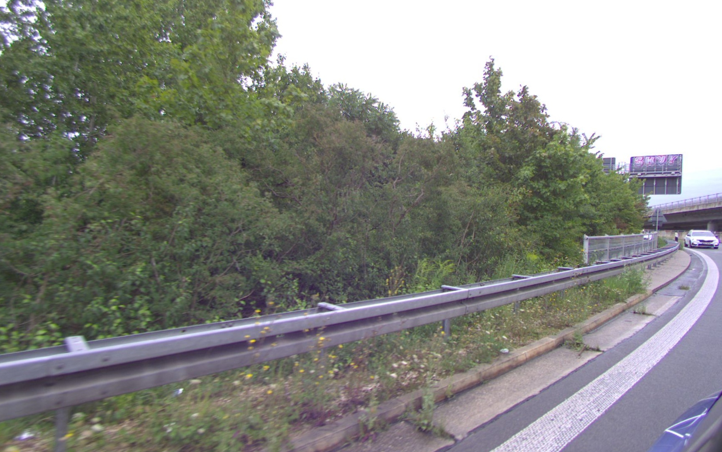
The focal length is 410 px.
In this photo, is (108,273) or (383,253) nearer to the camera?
(108,273)

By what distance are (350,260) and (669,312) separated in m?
5.86

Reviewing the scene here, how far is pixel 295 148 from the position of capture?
25.5ft

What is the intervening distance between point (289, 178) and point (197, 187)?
7.71 feet

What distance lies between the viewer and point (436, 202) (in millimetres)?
9392

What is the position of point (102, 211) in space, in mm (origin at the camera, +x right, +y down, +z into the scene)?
(-2825, -149, 4405)

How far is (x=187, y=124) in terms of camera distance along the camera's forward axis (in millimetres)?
7568

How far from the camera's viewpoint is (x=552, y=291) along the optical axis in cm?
688

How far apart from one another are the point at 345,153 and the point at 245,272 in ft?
9.86

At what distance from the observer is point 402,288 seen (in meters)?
7.67

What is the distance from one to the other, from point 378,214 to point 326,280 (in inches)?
95.8

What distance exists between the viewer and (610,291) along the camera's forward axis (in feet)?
29.4

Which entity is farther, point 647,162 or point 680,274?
point 647,162

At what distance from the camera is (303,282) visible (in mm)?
6754

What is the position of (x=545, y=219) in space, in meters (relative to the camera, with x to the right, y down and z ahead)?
(5.98, -0.19, 13.62)

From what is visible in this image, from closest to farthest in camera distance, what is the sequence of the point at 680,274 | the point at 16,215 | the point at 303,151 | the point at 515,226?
the point at 16,215
the point at 303,151
the point at 515,226
the point at 680,274

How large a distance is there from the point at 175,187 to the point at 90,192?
0.92m

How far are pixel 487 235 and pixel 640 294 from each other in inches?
133

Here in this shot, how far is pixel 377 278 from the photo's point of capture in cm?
756

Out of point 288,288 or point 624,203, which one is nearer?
point 288,288

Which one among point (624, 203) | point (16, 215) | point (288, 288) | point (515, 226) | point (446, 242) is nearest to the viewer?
point (16, 215)

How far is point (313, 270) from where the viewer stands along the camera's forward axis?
6.72 meters

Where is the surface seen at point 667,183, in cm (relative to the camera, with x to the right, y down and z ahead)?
(3389, -452, 4672)
